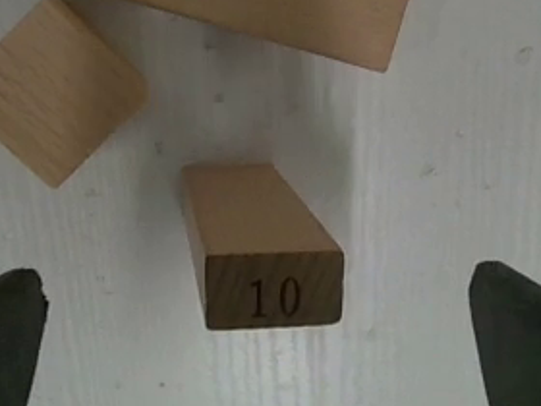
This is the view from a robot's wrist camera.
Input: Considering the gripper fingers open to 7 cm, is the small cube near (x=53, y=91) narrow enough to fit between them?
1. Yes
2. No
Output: 1. Yes
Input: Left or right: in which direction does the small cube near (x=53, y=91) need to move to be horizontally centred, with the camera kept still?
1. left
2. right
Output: 2. right
